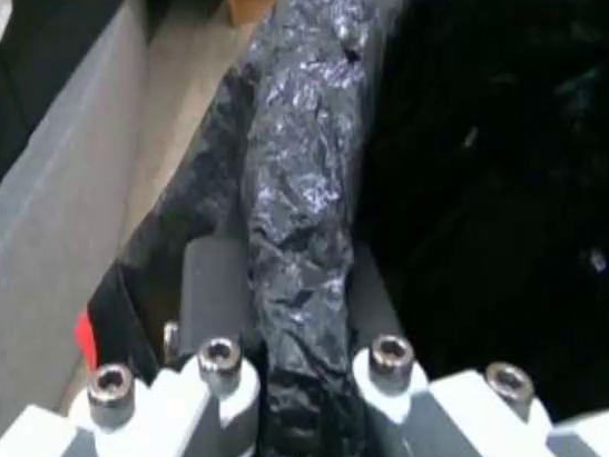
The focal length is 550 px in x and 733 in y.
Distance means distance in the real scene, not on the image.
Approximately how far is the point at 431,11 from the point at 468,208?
0.069 m

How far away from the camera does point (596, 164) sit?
0.203 meters

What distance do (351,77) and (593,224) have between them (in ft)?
0.437

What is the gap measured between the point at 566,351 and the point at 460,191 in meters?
0.064

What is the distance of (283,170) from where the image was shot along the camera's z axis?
0.107 m

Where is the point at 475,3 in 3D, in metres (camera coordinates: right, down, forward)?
(0.049, -0.049, 0.167)

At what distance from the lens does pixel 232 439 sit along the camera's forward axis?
9.1 centimetres

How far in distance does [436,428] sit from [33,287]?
51.3cm

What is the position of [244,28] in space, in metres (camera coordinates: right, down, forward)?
(-0.134, -0.328, 1.180)

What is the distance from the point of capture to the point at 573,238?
213mm

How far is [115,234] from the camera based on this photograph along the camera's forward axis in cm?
70.7

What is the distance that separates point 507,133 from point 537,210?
0.027 m

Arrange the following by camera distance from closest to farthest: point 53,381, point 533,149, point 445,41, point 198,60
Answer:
point 445,41
point 533,149
point 53,381
point 198,60

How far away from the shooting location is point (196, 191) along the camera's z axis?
14.4cm

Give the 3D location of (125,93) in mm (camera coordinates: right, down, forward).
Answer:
(-283, -160, 826)

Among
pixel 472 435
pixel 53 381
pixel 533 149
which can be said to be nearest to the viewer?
pixel 472 435

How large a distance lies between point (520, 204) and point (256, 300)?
5.54 inches

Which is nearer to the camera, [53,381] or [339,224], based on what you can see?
[339,224]

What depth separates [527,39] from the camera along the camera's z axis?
178mm

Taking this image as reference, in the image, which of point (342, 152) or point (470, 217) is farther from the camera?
point (470, 217)

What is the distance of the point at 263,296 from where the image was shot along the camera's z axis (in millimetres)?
99

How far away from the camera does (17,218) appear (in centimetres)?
49.3

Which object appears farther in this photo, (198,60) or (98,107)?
(198,60)
